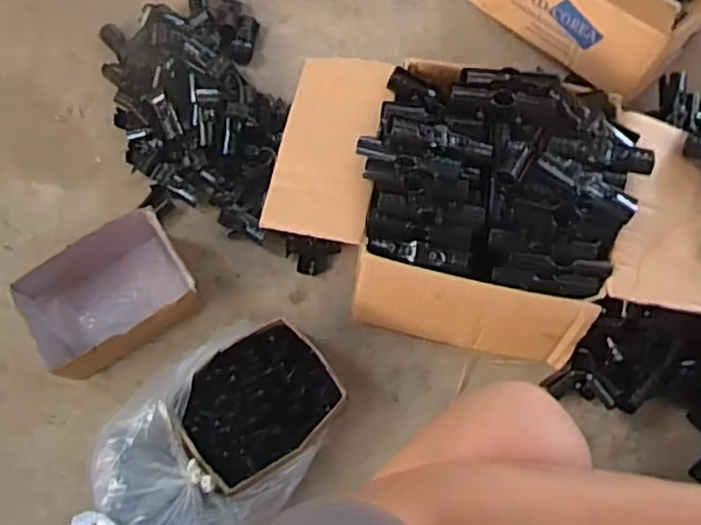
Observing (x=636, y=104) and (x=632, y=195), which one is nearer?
(x=632, y=195)

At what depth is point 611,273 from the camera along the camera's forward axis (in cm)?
80.3

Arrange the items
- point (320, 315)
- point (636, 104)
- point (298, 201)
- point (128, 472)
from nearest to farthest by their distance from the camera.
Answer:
1. point (128, 472)
2. point (298, 201)
3. point (320, 315)
4. point (636, 104)

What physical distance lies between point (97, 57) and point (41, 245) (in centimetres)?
31.4

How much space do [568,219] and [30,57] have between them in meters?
0.85

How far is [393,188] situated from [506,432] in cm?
39.4

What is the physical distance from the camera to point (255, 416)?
81.1cm

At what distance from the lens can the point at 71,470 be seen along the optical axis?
837 mm

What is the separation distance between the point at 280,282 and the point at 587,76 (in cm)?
56.7

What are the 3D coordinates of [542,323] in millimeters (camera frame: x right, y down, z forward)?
(249, 78, 830)

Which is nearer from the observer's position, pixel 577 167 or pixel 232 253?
pixel 577 167

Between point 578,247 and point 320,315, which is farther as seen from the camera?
point 320,315

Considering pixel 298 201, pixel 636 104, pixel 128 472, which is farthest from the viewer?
pixel 636 104

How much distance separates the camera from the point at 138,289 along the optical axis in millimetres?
917

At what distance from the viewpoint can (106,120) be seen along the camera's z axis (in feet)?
3.24

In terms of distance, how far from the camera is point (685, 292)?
32.07 inches

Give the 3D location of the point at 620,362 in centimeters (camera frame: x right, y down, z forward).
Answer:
(36.6, 13.5, 87.0)

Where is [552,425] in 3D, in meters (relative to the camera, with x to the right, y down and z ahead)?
(0.151, 0.122, 0.479)

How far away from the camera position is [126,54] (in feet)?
3.30

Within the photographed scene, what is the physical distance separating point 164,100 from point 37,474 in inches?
21.49

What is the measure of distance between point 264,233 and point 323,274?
10.3cm

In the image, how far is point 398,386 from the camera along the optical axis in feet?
2.90

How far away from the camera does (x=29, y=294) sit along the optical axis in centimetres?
86.5
